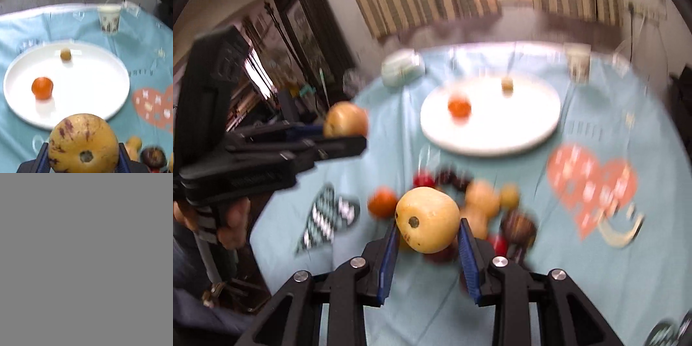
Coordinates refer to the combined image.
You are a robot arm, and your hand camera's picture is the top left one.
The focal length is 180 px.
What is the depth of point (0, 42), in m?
0.468
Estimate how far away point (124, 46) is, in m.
0.485
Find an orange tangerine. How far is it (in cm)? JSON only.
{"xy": [42, 88], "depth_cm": 31.7}
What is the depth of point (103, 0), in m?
1.107
